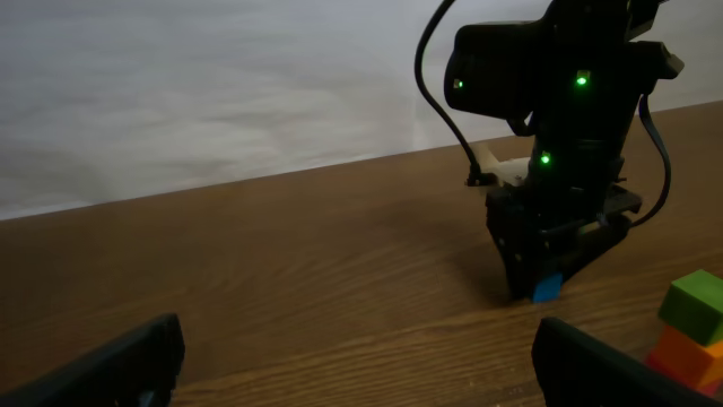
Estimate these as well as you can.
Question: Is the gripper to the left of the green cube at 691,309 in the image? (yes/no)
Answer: Yes

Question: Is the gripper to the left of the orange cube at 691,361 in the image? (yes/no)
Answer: Yes

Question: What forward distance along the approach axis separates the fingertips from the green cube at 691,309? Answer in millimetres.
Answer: 106 mm

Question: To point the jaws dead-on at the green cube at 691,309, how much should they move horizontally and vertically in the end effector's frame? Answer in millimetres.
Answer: 193 mm to the right and 76 mm down

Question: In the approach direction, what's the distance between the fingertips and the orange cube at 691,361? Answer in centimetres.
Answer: 10.0 cm

